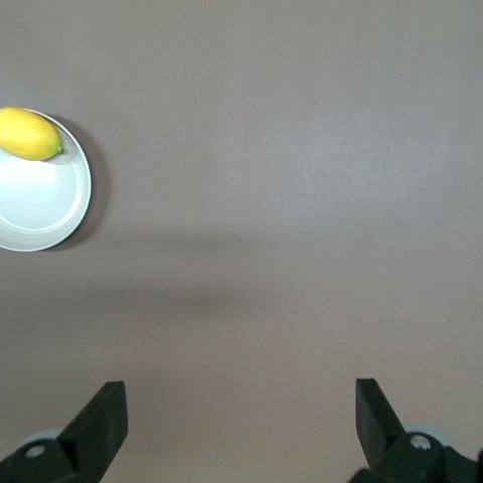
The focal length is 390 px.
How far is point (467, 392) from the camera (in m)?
0.598
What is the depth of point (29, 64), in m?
0.540
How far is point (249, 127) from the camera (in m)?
0.548
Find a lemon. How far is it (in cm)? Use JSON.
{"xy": [20, 131], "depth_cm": 49.1}
